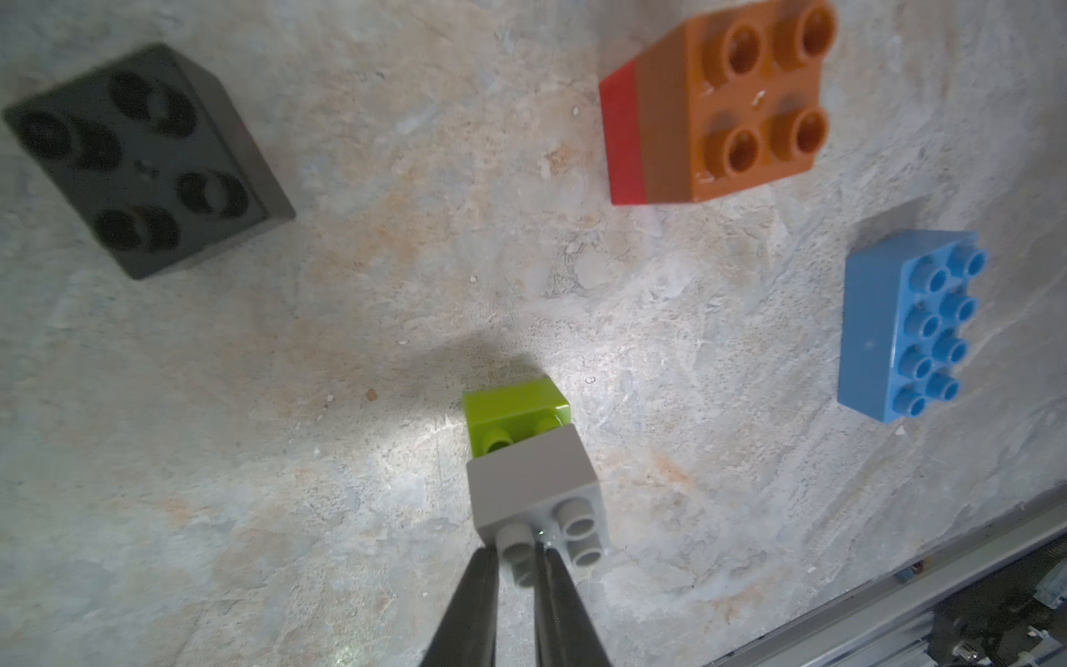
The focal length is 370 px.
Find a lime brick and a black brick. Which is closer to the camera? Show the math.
Lime brick: at (512, 407), depth ≈ 11.1 cm
Black brick: at (151, 162), depth ≈ 7.1 cm
Comparison: 7.1 < 11.1
Answer: black brick
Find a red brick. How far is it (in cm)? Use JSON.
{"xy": [621, 132], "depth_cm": 9.7}
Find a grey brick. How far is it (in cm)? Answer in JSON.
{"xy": [534, 490], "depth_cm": 9.0}
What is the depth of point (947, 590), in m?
0.232
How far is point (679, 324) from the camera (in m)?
0.130
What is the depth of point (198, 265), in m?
0.092
